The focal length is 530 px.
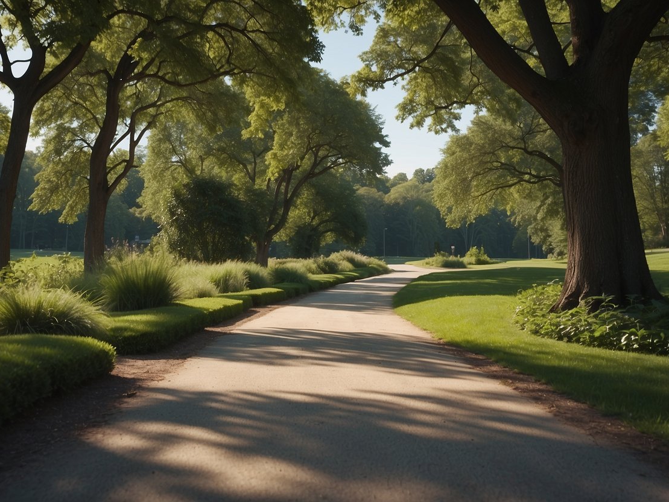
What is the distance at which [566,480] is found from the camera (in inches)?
135

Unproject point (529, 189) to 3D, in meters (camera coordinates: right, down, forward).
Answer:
(12.46, -3.96, 33.97)

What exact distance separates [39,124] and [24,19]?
12.4 meters

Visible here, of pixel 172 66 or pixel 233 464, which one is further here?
pixel 172 66

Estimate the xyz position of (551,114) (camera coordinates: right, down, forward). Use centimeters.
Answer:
(402, -253, 986)

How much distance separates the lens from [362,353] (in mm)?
8371

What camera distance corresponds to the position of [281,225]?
35.1m

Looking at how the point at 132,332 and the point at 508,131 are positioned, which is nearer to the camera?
the point at 132,332

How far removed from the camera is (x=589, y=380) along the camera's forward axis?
624 centimetres

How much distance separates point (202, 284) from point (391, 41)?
1023cm

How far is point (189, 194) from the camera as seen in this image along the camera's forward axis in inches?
1074

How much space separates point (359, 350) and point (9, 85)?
13022mm

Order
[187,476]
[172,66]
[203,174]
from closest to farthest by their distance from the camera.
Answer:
[187,476], [172,66], [203,174]

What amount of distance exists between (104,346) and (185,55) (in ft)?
33.1

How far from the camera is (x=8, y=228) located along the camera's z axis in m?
14.4

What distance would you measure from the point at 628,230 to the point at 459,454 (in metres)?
7.89

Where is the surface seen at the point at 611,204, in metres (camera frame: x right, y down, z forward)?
(5.13, -0.85, 9.86)

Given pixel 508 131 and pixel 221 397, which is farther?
pixel 508 131

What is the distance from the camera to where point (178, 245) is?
27.1m

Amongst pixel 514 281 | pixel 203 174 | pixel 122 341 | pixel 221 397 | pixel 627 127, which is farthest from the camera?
pixel 203 174

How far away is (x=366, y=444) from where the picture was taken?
3987 mm

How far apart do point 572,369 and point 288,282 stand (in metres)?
20.2

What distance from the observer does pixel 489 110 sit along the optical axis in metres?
19.5
